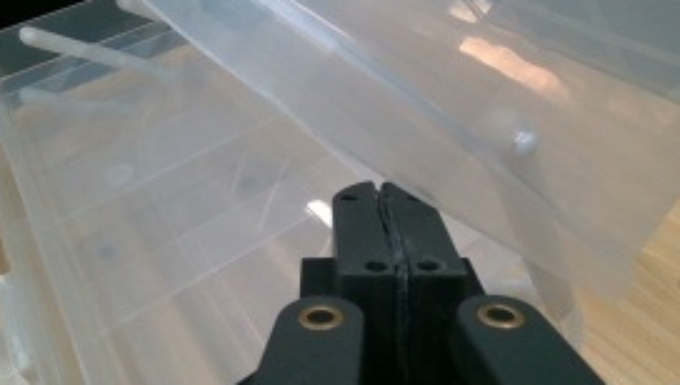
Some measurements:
| the surface at (461, 196) z-depth (inches) | 5 |
| greater camera distance (the surface at (318, 358), the surface at (311, 96)) | surface at (311, 96) |
| depth to the surface at (403, 108) (inches) | 4 |
| the surface at (18, 356) distance from lens (inches) | 9 |
| proximity winner the surface at (403, 383) vs the surface at (488, 381) | surface at (488, 381) |
| Euclidean distance the surface at (18, 356) to the surface at (461, 196) (inches) | 8 |
| the surface at (318, 358) to the surface at (311, 96) dist (inches) | 2 |
